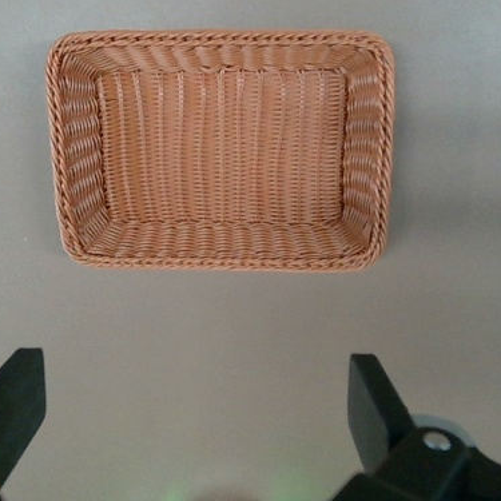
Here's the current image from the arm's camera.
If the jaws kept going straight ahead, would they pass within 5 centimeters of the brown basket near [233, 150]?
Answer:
no
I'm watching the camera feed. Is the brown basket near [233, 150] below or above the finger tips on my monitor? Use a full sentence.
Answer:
In the photo, the brown basket near [233, 150] is above the finger tips.
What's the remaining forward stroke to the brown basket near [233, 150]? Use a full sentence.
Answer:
The approach-axis offset between the TCP and the brown basket near [233, 150] is 42.9 centimeters.
